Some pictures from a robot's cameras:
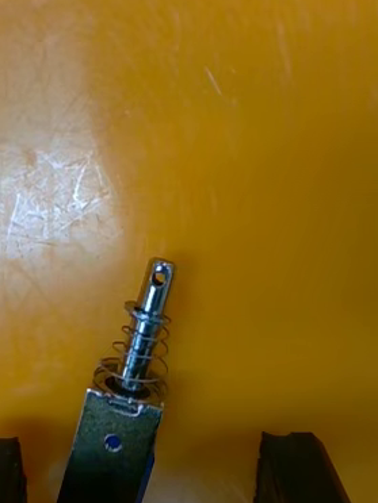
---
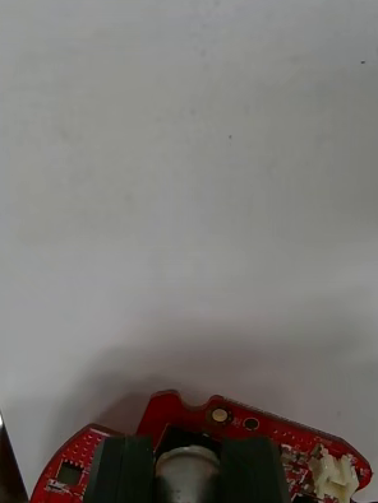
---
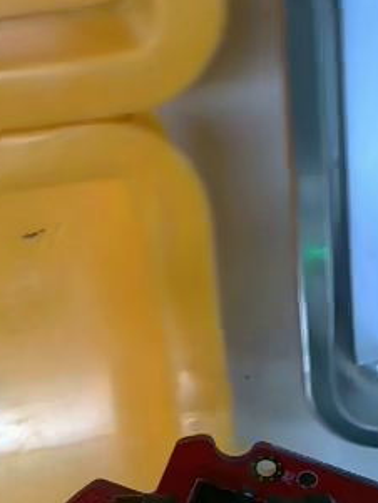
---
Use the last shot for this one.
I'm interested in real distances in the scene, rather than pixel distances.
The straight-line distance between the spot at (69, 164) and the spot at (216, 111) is 8.1 centimetres.
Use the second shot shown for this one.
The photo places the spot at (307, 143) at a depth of 10.8 centimetres.
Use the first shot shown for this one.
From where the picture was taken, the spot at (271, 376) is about 10.9 centimetres away.
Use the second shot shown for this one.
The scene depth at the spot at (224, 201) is 11.2 centimetres.
